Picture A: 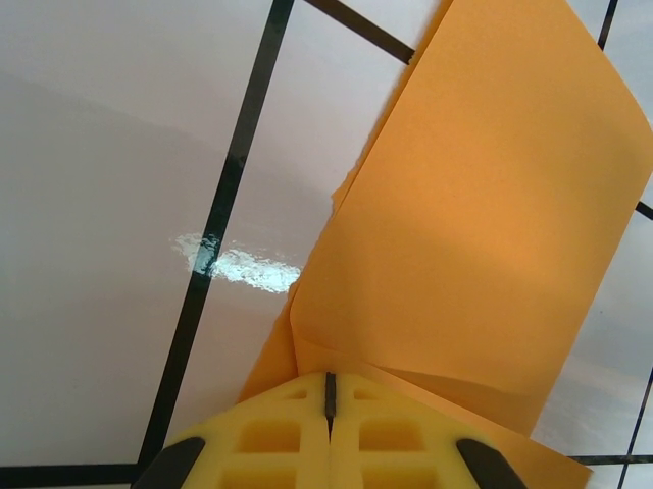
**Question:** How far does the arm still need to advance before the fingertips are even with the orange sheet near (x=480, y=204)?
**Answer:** 3.4cm.

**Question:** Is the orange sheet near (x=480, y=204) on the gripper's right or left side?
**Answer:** Right.

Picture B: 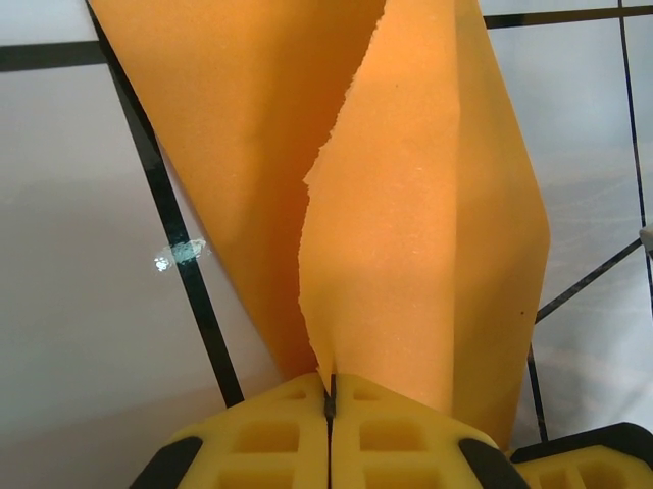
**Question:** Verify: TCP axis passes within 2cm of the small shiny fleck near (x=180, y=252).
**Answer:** No.

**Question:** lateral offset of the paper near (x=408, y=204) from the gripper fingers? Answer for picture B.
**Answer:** Right 1.9cm.

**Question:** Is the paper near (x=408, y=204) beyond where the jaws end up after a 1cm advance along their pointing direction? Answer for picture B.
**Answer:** Yes.

